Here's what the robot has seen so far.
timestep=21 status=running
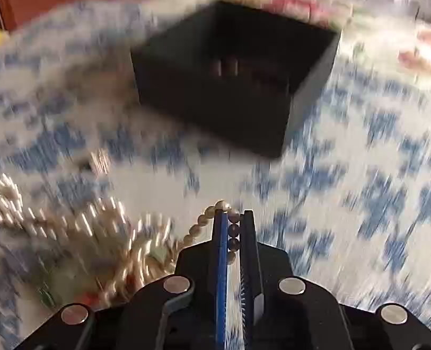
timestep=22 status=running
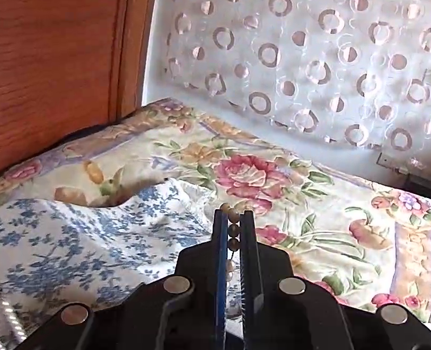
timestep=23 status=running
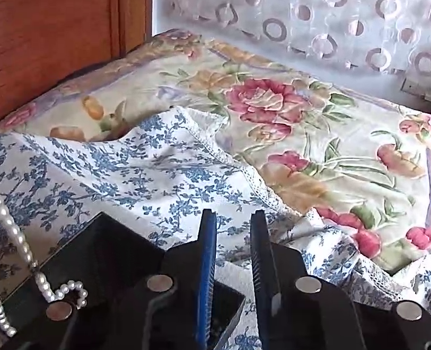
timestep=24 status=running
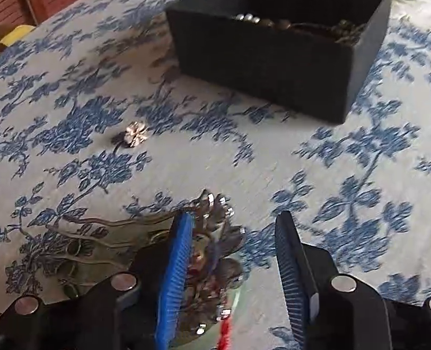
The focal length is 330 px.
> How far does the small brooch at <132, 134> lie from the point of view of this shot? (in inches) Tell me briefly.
7.7 inches, roughly.
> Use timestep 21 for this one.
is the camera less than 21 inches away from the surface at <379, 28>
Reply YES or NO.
NO.
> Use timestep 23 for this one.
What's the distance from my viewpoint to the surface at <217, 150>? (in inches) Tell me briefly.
Roughly 32.5 inches.
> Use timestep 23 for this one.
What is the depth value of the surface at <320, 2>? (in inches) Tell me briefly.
Approximately 62.8 inches.
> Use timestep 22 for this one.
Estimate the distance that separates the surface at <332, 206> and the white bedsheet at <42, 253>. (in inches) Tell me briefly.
roughly 37.6 inches
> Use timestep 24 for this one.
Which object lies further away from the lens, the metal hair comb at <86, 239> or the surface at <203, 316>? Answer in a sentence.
The metal hair comb at <86, 239> is the more distant one.
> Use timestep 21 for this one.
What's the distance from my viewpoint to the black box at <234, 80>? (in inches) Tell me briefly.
About 7.6 inches from the camera.
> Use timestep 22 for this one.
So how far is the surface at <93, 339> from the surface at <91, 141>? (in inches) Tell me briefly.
43.0 inches or so.
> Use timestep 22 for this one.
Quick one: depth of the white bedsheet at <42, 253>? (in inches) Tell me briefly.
Approximately 15.5 inches.
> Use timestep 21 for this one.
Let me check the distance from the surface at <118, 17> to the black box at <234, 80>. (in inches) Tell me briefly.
Best guess: 10.9 inches.
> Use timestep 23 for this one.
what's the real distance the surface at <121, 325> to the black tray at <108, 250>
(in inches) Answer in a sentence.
I'd say 7.8 inches.
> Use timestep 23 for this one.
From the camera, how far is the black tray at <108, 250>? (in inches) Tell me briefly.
About 9.9 inches.
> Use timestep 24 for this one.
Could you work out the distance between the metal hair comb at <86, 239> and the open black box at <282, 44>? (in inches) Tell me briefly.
Approximately 5.9 inches.
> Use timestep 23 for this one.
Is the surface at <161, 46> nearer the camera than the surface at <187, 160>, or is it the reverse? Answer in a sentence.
The surface at <187, 160> is closest.
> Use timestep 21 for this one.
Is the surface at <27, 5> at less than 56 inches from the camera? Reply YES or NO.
YES.
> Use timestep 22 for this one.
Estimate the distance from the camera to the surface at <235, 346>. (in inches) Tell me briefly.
Around 11.1 inches.
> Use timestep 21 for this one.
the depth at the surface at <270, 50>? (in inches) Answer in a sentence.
I'd say 11.5 inches.
